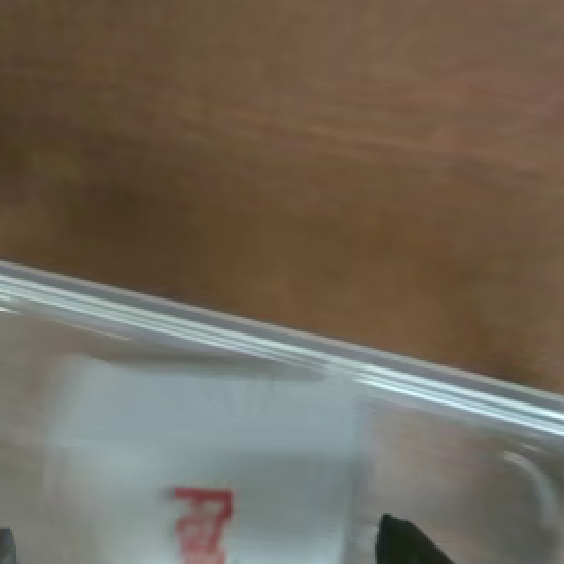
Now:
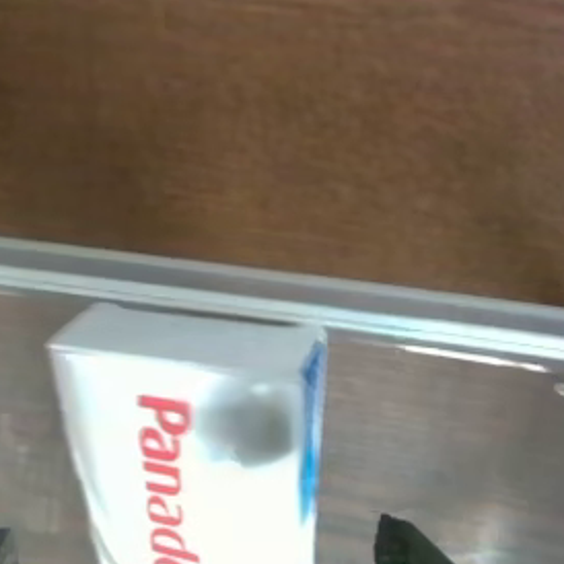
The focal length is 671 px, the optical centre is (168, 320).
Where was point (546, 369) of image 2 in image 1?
[497, 432]
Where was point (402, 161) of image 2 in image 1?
[401, 271]
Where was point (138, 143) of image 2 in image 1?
[217, 241]
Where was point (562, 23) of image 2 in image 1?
[526, 187]
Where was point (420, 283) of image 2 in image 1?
[407, 359]
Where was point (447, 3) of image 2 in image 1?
[442, 166]
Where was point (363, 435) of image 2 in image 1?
[355, 465]
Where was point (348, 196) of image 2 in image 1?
[360, 292]
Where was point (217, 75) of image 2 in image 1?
[276, 201]
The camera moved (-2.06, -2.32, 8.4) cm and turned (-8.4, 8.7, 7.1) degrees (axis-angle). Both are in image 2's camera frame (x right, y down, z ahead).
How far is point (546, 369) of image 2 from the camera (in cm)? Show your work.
In image 1: (497, 432)
Lens distortion: small
With the camera's turn undone = (497, 432) rotated by (8.4, -8.7, -7.1) degrees = (381, 297)
Parallax in x = 381 - 546 = -165 px
Pixels from centre = 381 - 168 = 213 px
Depth = (focal length × move right - pixels from centre × move ahead) / parallax = (671 × (-2.06) - 213 × 8.4) / (-165) = (-1382.26 - 1789.2) / (-165) = -3171.46 / (-165) = 19.2 cm
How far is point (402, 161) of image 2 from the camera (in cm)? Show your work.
In image 1: (401, 271)
Lens distortion: small
With the camera's turn undone = (401, 271) rotated by (8.4, -8.7, -7.1) degrees = (282, 152)
Parallax in x = 282 - 402 = -120 px
Pixels from centre = 282 - 168 = 114 px
Depth = (focal length × move right - pixels from centre × move ahead) / parallax = (671 × (-2.06) - 114 × 8.4) / (-120) = (-1382.26 - 957.6) / (-120) = -2339.86 / (-120) = 19.5 cm
